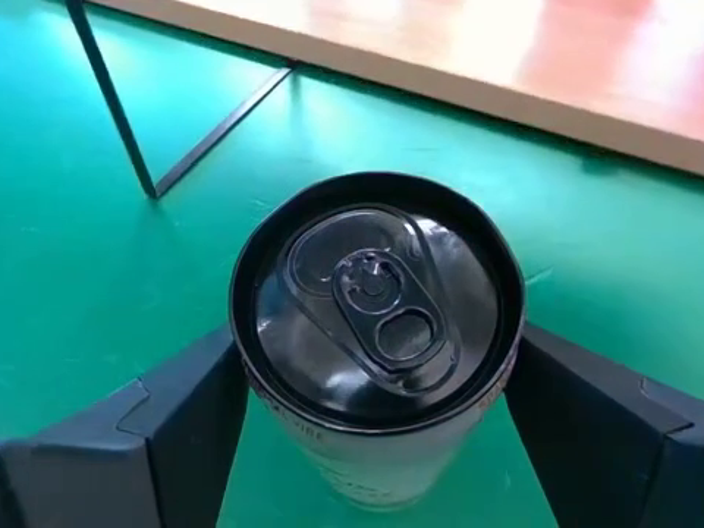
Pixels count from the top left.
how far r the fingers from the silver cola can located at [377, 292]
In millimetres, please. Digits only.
25
